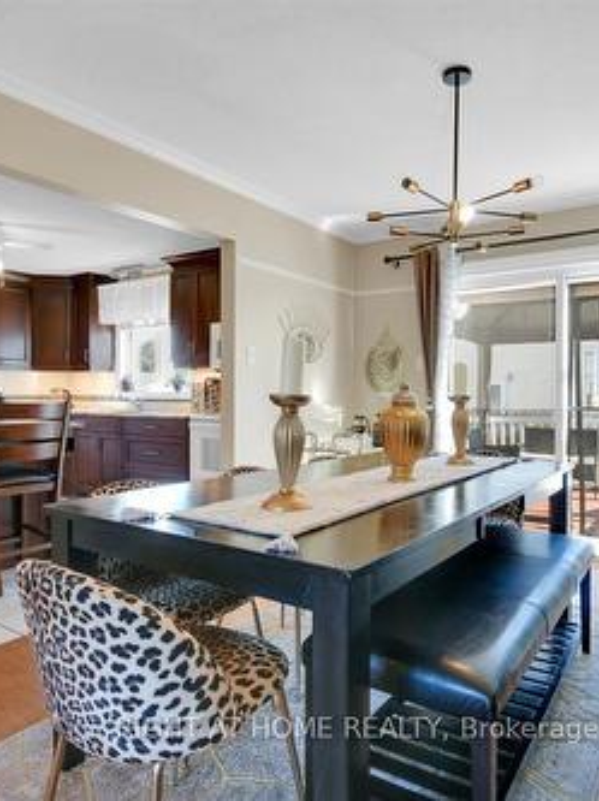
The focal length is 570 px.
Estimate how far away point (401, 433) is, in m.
2.02
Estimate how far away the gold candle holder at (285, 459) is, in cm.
159.8
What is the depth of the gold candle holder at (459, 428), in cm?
249.2
